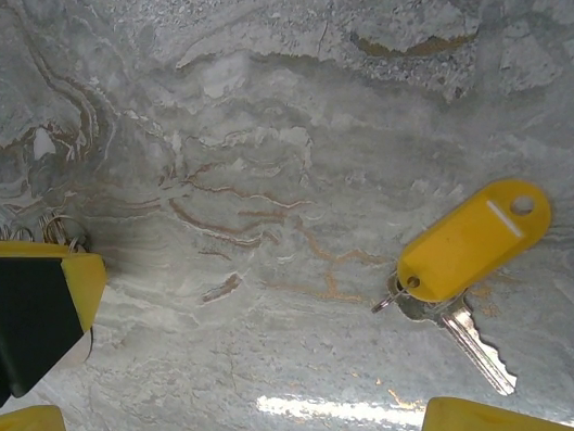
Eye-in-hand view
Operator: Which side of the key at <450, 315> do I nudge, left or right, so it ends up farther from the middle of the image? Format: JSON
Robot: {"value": "left"}
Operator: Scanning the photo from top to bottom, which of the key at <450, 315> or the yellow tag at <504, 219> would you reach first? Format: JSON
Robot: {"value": "the yellow tag"}
